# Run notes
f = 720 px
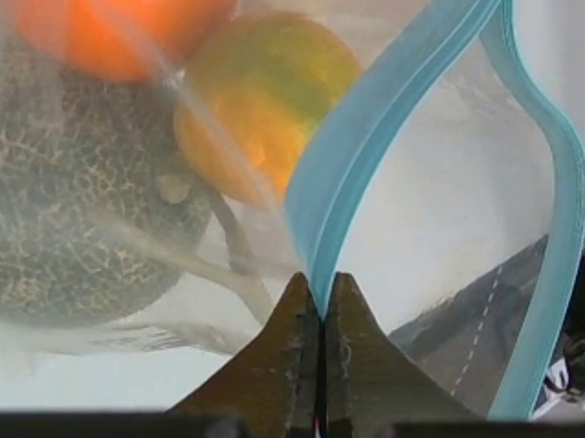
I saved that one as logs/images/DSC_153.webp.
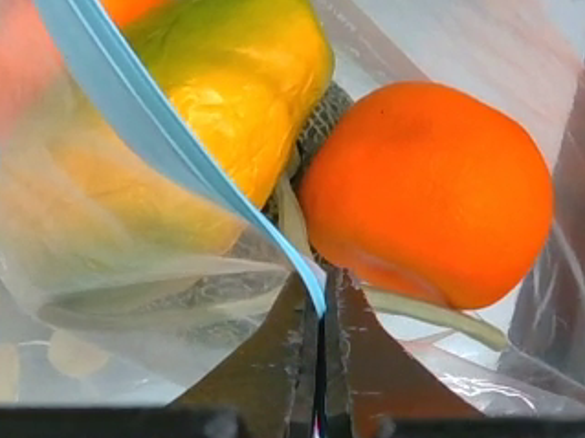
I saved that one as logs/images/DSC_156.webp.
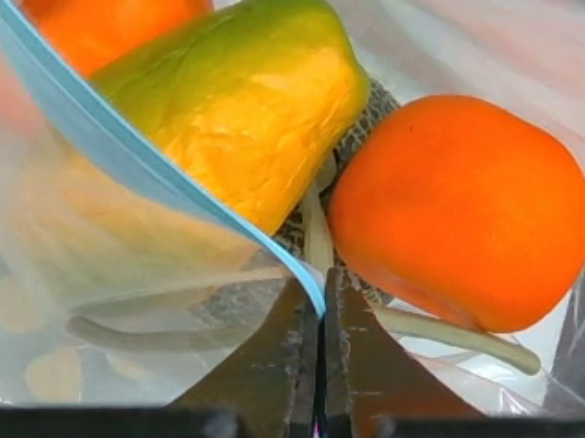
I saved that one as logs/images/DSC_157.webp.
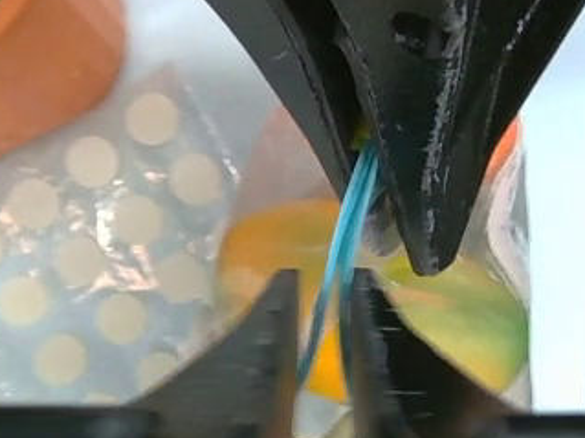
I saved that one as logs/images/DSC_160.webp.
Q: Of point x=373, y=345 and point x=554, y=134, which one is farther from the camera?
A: Point x=554, y=134.
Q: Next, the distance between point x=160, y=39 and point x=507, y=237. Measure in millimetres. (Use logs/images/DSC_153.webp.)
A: Roughly 366 millimetres.
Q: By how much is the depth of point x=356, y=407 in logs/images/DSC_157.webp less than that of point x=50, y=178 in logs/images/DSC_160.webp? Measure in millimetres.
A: 343 millimetres.
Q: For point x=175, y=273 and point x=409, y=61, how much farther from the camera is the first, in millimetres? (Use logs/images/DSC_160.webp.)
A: Roughly 319 millimetres.
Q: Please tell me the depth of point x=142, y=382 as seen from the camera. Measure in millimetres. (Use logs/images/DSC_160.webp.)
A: Roughly 415 millimetres.
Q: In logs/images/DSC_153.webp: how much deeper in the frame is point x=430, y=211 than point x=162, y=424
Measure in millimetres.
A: Roughly 464 millimetres.
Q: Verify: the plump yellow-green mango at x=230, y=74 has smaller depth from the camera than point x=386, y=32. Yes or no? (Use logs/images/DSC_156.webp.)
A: Yes.
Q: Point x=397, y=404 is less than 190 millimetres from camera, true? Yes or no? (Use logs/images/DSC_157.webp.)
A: Yes.
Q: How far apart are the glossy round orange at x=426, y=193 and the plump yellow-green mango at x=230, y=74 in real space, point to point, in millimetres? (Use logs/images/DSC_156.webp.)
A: Roughly 71 millimetres.
